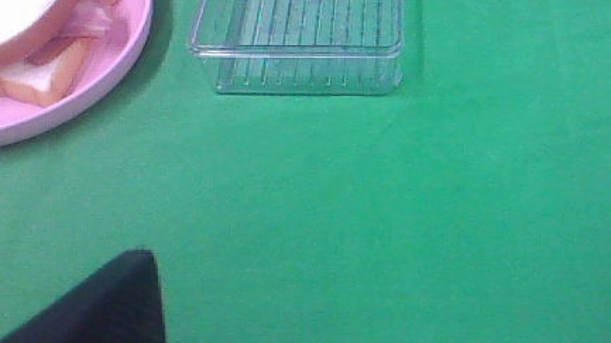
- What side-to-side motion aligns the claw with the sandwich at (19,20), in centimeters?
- 21.5 centimeters to the left
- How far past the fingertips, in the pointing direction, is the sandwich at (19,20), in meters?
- ~0.327 meters
